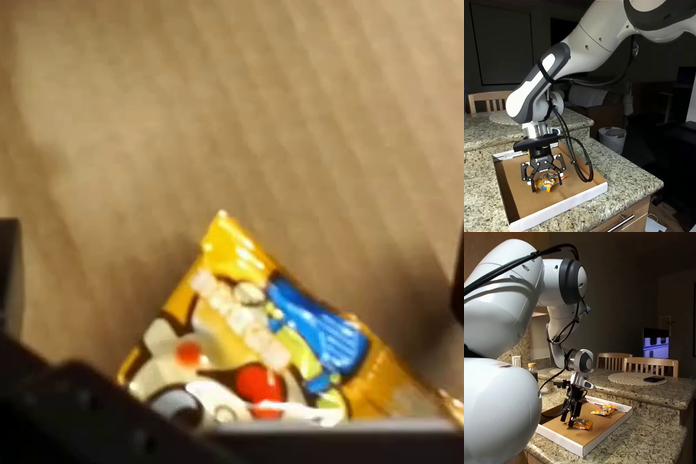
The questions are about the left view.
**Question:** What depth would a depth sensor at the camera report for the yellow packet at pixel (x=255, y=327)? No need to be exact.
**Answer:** 7 inches

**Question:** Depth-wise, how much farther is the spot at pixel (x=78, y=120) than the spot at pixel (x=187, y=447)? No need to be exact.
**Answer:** 4 inches

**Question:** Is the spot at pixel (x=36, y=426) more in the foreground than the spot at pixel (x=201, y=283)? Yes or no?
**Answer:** yes

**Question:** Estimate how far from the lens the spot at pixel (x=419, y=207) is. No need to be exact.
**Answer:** 7 inches

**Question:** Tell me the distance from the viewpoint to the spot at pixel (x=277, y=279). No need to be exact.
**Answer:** 7 inches

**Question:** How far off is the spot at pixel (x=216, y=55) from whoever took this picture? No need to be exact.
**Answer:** 7 inches

